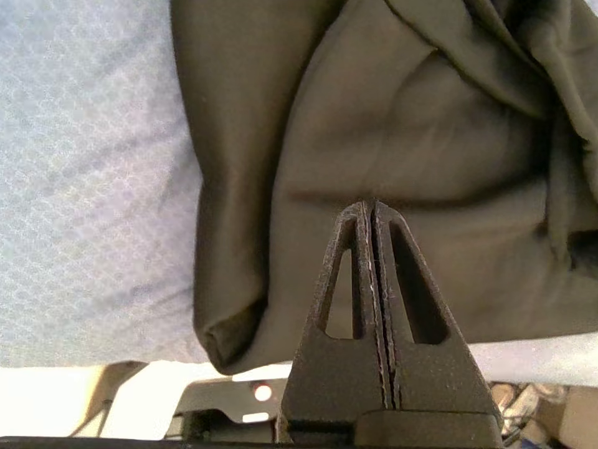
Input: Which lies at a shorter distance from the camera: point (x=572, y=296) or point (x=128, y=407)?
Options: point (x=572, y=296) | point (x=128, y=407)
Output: point (x=572, y=296)
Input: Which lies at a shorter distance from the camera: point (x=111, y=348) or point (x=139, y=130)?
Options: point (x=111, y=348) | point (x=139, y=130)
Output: point (x=139, y=130)
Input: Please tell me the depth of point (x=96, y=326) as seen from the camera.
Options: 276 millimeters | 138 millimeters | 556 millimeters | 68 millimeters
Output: 276 millimeters
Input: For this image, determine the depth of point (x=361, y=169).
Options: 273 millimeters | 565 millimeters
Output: 273 millimeters
